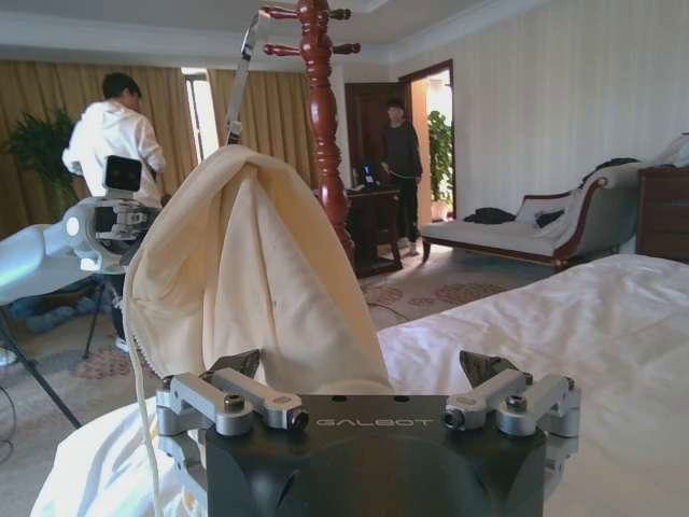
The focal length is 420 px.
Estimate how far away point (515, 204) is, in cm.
422.5
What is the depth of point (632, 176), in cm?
277.5
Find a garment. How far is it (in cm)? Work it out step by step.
Pixel: (109, 129)
Edge pixels: (70, 141), (163, 159)
Span in pixels = sqrt((163 - 70)**2 + (159 - 141)**2) = 95 px
Real span ~ 55.4 cm
Distance = focal length * real span / span in pixels = 420 * 55.4 / 95 = 244.9 cm
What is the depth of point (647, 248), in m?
2.810
